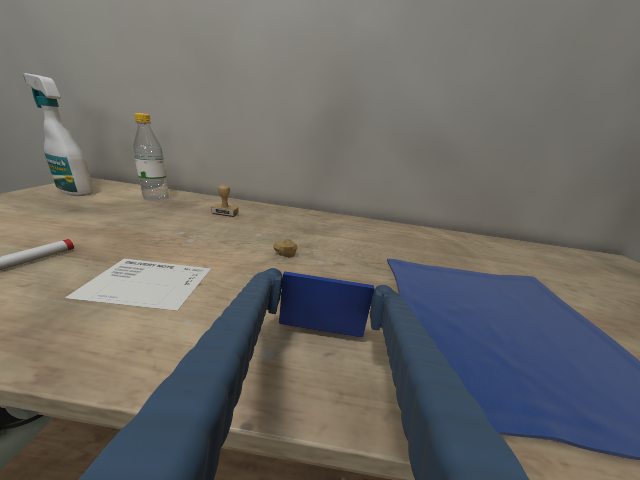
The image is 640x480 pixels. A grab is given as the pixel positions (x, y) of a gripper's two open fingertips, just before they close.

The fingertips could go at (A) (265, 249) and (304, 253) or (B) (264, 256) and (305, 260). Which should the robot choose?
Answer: A

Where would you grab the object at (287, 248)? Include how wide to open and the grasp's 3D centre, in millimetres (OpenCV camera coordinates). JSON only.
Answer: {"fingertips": [[264, 253], [305, 251]], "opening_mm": 83, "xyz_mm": [-70, 25, 490]}

